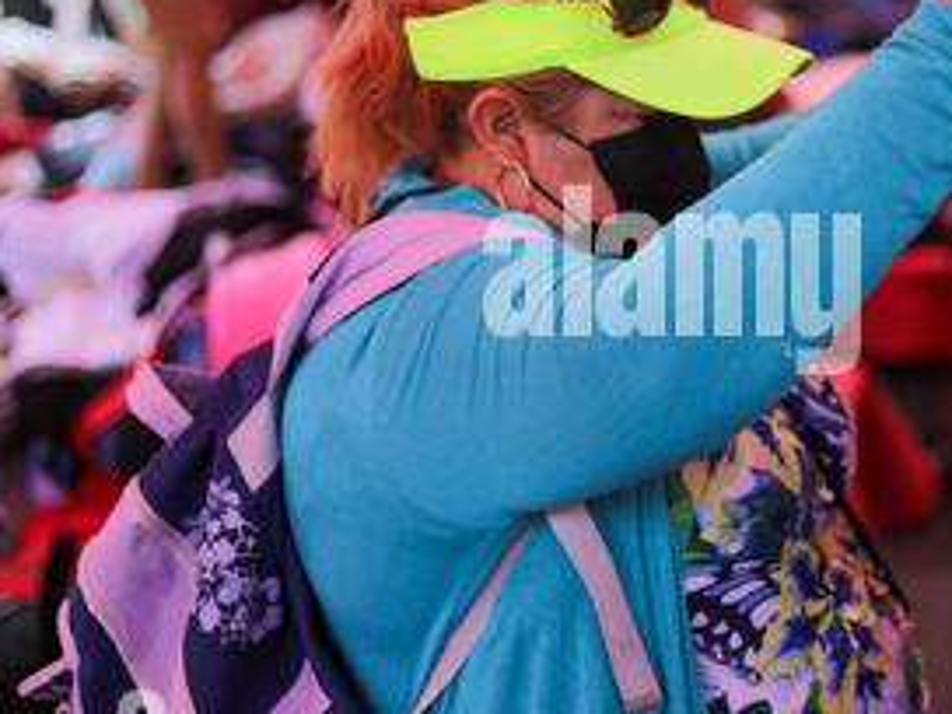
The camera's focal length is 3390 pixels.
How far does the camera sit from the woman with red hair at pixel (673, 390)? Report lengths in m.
2.06 metres
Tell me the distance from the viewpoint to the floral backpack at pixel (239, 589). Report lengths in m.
2.23 metres
